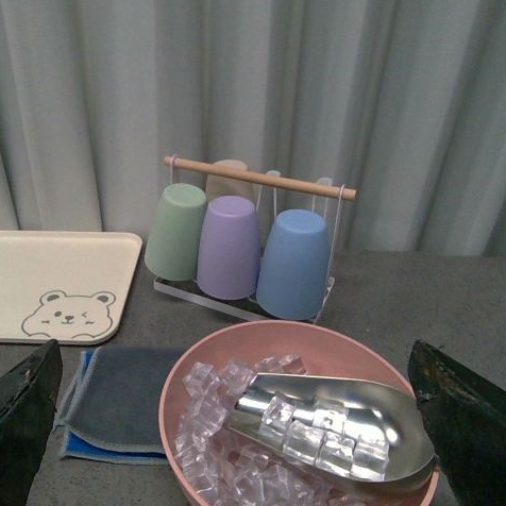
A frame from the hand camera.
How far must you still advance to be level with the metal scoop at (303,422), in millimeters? Approximately 137 millimeters
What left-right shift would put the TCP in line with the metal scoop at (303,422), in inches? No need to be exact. Right: 3 inches
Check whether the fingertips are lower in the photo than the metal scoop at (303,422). No
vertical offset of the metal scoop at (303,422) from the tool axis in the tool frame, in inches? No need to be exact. Down: 8 inches
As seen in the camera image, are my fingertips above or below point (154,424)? Above
